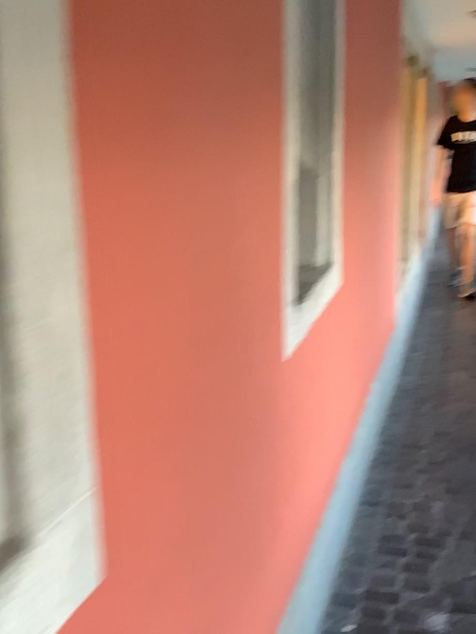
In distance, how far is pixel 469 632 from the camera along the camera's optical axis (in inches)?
88.6

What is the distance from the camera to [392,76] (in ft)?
11.7

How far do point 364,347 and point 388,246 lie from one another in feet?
2.07

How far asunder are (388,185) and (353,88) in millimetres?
535

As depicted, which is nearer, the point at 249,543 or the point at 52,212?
the point at 52,212

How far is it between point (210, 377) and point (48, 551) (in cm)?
51

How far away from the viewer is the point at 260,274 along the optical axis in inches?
61.2

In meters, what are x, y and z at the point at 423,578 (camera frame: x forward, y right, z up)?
(2.56, 0.59, -0.83)

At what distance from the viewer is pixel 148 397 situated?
3.48ft

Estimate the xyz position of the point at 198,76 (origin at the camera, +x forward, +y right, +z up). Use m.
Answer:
(1.15, -0.05, 0.33)

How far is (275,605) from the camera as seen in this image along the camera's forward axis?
1.87 meters

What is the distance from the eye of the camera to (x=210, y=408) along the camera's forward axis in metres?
1.30

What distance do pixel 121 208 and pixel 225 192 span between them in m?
0.40

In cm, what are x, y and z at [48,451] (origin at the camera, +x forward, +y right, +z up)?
(82, -19, -13)

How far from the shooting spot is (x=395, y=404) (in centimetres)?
425

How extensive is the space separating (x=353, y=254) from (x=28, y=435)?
2702mm

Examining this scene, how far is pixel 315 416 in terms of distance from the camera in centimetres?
228

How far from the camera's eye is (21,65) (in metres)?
0.74

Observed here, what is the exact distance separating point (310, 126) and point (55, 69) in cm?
170
